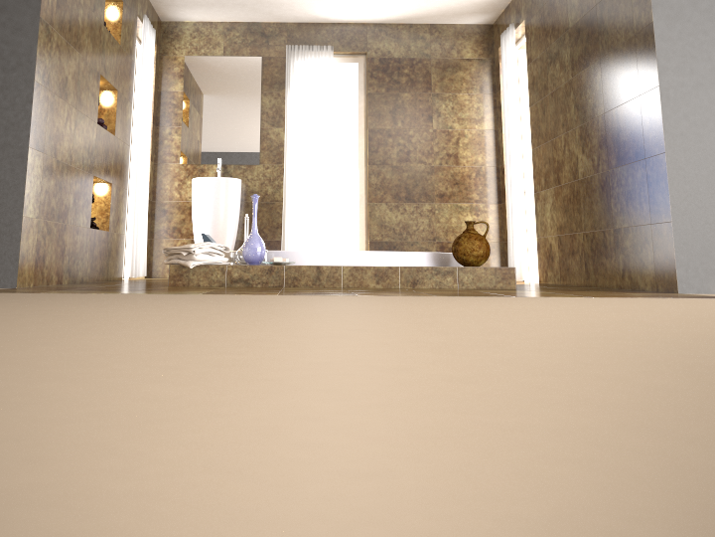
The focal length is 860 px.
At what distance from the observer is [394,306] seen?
9.16 feet

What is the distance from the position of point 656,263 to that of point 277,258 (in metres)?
2.08

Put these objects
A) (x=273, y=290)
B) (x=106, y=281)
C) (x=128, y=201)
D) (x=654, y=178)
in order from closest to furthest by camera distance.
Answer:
(x=273, y=290) < (x=654, y=178) < (x=106, y=281) < (x=128, y=201)

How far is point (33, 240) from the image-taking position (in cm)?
460

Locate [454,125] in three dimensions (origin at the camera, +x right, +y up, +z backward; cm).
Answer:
(95, 137, -838)

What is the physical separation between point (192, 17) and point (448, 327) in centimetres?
695

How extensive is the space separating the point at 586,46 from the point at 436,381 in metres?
5.17

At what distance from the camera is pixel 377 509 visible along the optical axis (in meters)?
0.48

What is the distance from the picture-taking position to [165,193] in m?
8.21

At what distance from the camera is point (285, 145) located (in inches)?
325

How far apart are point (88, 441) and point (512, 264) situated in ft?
24.2

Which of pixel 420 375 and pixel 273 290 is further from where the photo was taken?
pixel 273 290

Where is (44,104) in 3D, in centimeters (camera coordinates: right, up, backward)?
(-173, 87, -459)

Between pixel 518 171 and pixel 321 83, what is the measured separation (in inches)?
83.7

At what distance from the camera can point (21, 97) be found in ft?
14.4

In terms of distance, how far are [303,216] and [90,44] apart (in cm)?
318

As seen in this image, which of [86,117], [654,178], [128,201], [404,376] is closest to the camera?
[404,376]

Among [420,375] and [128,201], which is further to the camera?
[128,201]

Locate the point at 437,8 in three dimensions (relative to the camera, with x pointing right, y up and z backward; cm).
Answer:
(77, 240, -785)

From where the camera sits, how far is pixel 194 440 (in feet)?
2.12

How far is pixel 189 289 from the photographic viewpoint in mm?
4381

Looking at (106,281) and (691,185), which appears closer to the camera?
(691,185)

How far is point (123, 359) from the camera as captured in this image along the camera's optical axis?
117 centimetres
